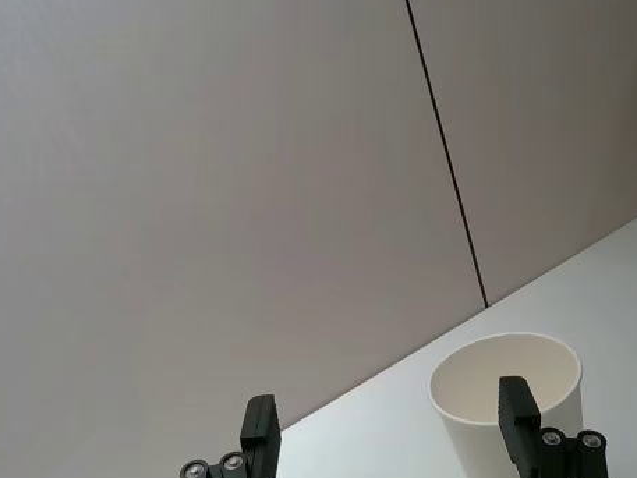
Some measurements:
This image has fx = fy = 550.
depth from camera for the surface at (339, 176)
Use inches. Answer: ~20.4 in
What depth does the camera see the surface at (448, 160) at? Use inches. Answer: ~22.3 in
Need depth of the surface at (278, 98) from the camera. Use inches. Answer: ~19.0 in
What distance separates the surface at (38, 149) from the camera? Use inches. Answer: ~16.4 in
How far from the camera would you say the surface at (167, 197) is? Use inches. Answer: ~18.1 in
What's the z-distance of the surface at (167, 280) from the camera? Use inches. Answer: ~18.5 in
